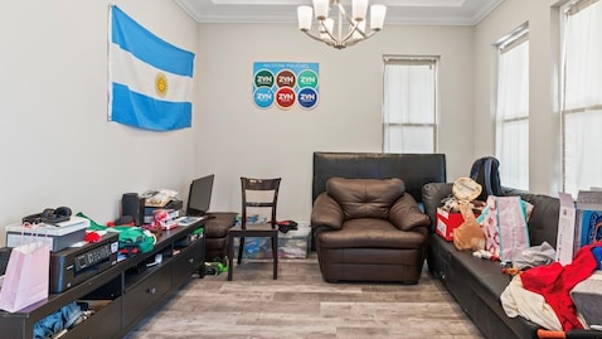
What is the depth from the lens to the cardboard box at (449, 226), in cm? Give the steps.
Edges: (449, 211), (449, 242)
True size parallel to the image plane ≈ 28.6 cm
Size in pixels = 242 - 211 = 31 px
Focal length ≈ 330 px
Depth = focal length · true size / size in pixels = 330 · 28.6 / 31 = 304.5 cm
